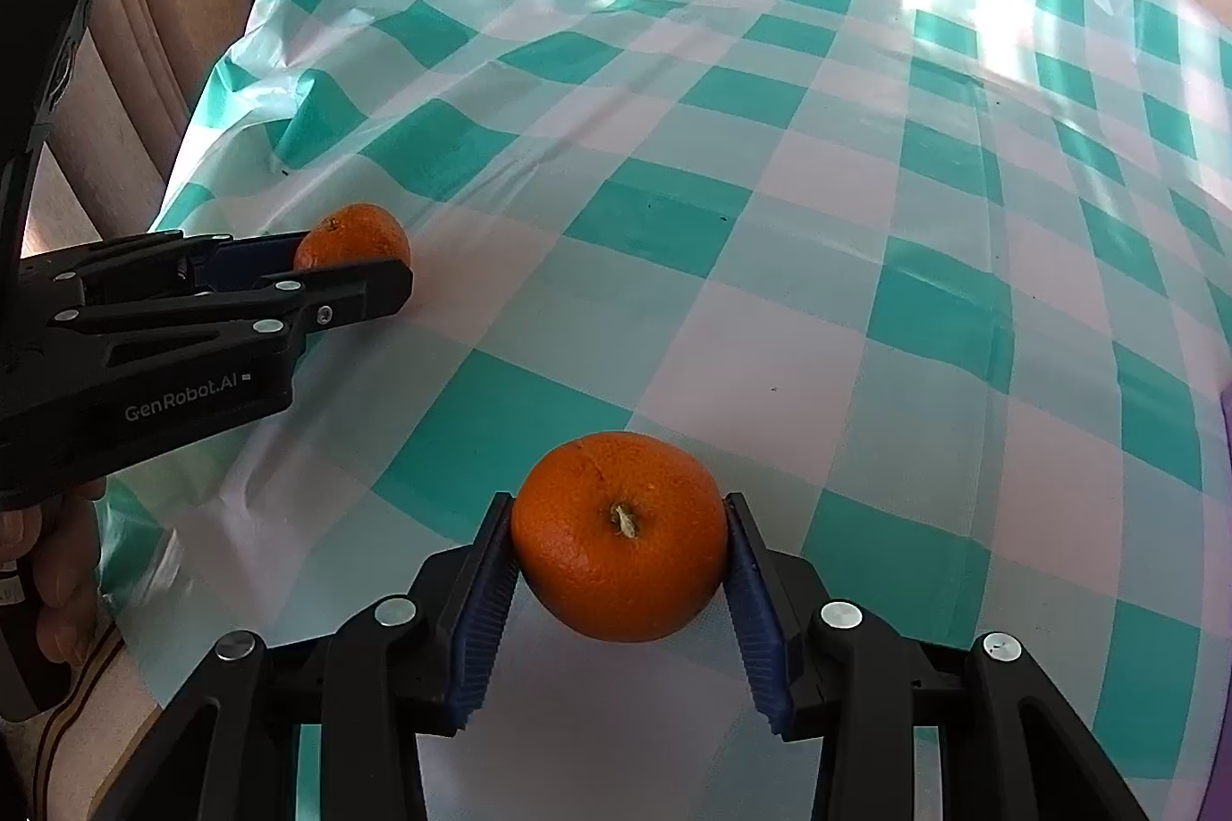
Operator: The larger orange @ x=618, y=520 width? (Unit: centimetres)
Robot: Approximately 4.1 cm.
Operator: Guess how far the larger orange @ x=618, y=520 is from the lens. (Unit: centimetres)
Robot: I'd say 9.5 cm.
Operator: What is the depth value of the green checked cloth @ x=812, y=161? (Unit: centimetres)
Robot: Around 22.3 cm.
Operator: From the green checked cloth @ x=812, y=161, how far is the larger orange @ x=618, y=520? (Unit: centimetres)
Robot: 19.6 cm or so.
